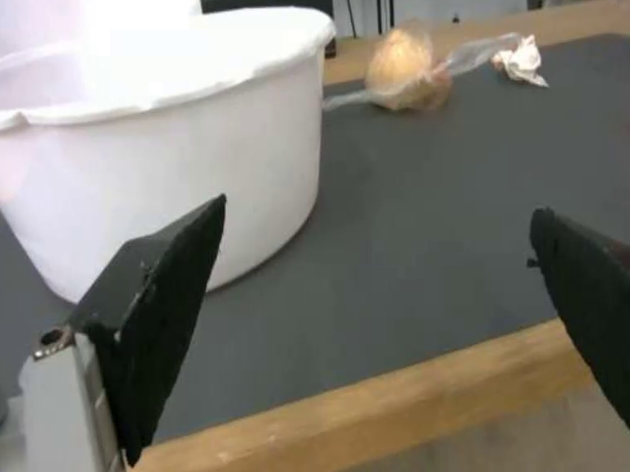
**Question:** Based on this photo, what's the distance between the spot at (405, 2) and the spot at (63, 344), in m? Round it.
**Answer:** Approximately 3.22 m.

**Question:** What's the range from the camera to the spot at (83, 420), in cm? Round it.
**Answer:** Approximately 7 cm.

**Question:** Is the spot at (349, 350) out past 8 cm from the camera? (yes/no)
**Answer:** Yes.

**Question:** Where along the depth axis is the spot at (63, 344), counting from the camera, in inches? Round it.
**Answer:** Approximately 3 in.

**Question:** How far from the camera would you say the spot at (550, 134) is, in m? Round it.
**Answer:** Approximately 0.33 m.

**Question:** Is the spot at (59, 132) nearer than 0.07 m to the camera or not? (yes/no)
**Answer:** No.

